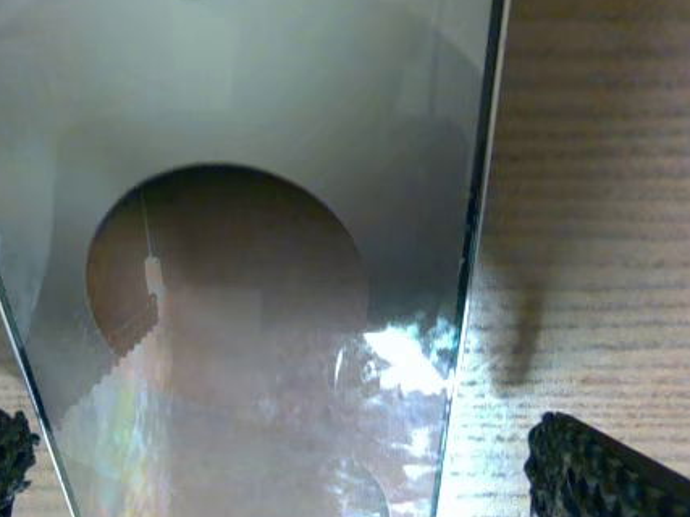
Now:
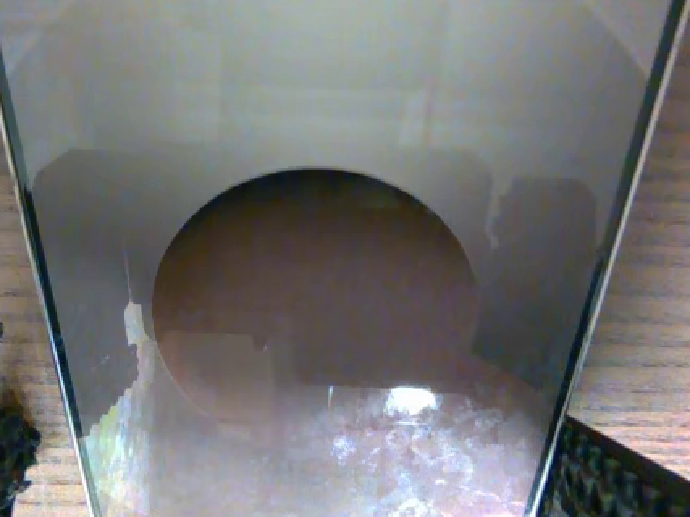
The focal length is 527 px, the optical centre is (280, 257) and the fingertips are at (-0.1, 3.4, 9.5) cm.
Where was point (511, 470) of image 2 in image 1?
[419, 423]
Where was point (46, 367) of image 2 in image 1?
[9, 349]
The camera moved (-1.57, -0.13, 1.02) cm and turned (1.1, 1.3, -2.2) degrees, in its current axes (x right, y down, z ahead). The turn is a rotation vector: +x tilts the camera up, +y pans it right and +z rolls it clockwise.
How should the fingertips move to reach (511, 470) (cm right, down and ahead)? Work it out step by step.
Match in image 1: (419, 423)
Lens distortion: small
With the camera's turn undone = (419, 423) rotated by (-1.1, -1.3, 2.2) degrees = (400, 438)
Disparity in x = 400 - 511 = -111 px
Pixels from centre = 400 - 280 = 120 px
Depth = (focal length * move right - pixels from centre * move ahead) / disparity = (527 * (-1.57) - 120 * 1.02) / (-111) = (-827.39 - 122.4) / (-111) = -949.79 / (-111) = 8.6 cm
Right of the camera = (x - centre x) * depth / focal length = (511 - 280) * 8.6 / 527 = 3.8 cm
Down from the camera = (y - centre y) * depth / focal length = (470 - 257) * 8.6 / 527 = 3.5 cm
Offset = (right, down, depth) - fingertips = (3.8, 3.5, 8.6) - (-0.1, 3.4, 9.5) = (3.9, 0.1, -0.9) cm
Is that point where the fingertips would close? maybe
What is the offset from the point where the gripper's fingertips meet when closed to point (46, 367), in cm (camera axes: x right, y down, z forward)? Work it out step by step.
Match in image 1: (9, 349)
Lens distortion: small
With the camera's turn undone = (9, 349) rotated by (-1.1, -1.3, 2.2) degrees = (-11, 350)
Disparity in x = -11 - 46 = -57 px
Pixels from centre = -11 - 280 = -291 px
Depth = (focal length * move right - pixels from centre * move ahead) / disparity = (527 * (-1.57) - (-291) * 1.02) / (-57) = (-827.39 - (-296.82)) / (-57) = -530.57 / (-57) = 9.3 cm
Right of the camera = (x - centre x) * depth / focal length = (46 - 280) * 9.3 / 527 = -4.1 cm
Down from the camera = (y - centre y) * depth / focal length = (367 - 257) * 9.3 / 527 = 1.9 cm
Offset = (right, down, depth) - fingertips = (-4.1, 1.9, 9.3) - (-0.1, 3.4, 9.5) = (-4.0, -1.5, -0.2) cm
Is that point where the fingertips would close? maybe
